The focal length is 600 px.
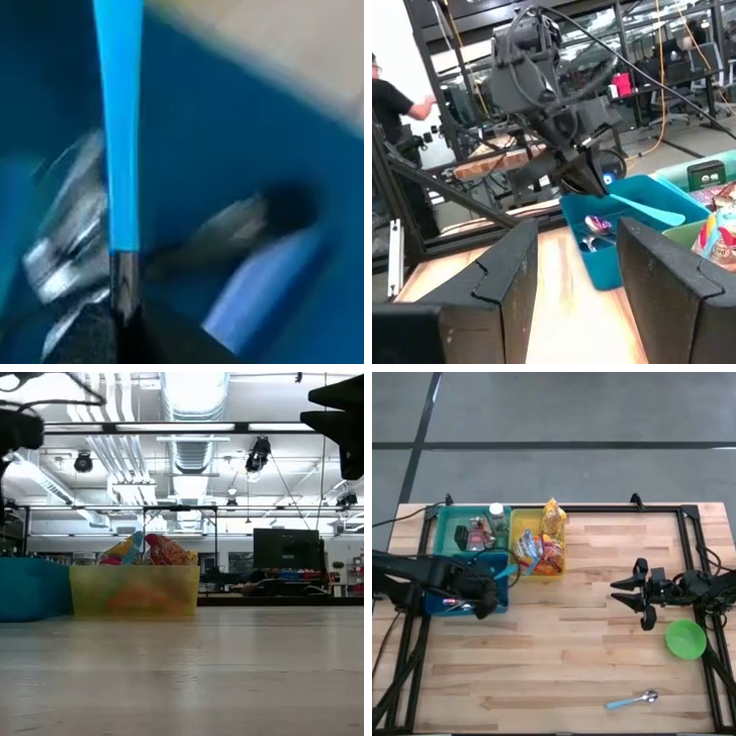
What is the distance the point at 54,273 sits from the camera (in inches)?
8.59

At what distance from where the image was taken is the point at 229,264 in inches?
8.80

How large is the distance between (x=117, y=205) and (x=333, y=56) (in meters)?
0.15

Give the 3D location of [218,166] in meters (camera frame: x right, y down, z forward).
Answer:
(0.012, -0.005, 0.226)

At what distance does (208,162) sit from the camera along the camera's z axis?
22.6cm

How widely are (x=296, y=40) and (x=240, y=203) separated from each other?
0.209ft

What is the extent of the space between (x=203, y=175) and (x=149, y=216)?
0.080 ft

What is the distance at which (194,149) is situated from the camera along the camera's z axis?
8.90 inches

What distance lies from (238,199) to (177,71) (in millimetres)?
53

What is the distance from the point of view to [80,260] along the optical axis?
0.22m

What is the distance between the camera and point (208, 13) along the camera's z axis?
235mm

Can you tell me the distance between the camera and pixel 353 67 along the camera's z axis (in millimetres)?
235

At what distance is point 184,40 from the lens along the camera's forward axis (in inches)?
6.93

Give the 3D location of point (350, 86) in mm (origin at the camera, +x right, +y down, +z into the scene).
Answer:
(58, -34, 235)

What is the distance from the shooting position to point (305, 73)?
0.769ft

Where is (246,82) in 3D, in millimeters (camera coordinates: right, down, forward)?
(17, -28, 179)
